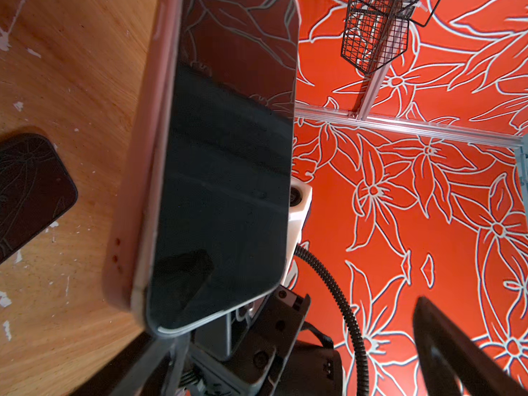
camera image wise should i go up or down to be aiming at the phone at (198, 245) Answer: Up.
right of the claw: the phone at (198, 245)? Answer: No.
